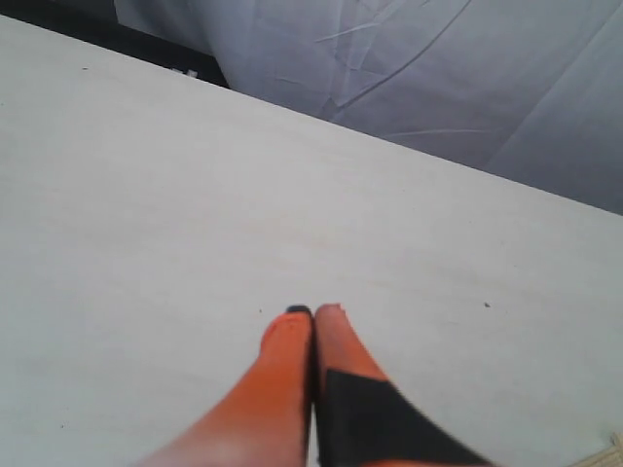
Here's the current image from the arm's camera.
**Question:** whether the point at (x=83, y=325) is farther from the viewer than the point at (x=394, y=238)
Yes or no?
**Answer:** no

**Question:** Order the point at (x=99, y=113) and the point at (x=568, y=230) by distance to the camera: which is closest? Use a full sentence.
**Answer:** Looking at the point at (x=99, y=113) and the point at (x=568, y=230), what sits nearer the lens is the point at (x=99, y=113).

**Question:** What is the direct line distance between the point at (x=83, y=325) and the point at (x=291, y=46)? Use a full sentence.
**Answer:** Taking depth into account, the point at (x=83, y=325) and the point at (x=291, y=46) are 46.1 centimetres apart.

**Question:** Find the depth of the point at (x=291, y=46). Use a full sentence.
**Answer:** The distance from the camera to the point at (x=291, y=46) is 65.7 centimetres.

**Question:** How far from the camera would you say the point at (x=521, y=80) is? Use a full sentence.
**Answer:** The distance from the camera to the point at (x=521, y=80) is 63.5 centimetres.

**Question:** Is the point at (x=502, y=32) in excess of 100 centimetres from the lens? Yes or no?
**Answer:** no

